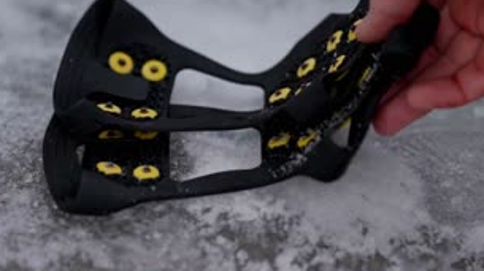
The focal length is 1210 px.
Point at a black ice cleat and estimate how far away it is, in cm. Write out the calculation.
Pixel: (142, 111)
Edge pixels: (46, 133), (414, 64)
Apparent size = sqrt((414 - 46)**2 + (133 - 64)**2) = 374 px
Actual size ~ 19.0 cm
Distance = focal length * actual size / apparent size = 1210 * 19.0 / 374 = 61.5 cm
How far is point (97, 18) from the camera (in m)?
0.65
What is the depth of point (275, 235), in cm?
59.6
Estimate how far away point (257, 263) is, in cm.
58.3
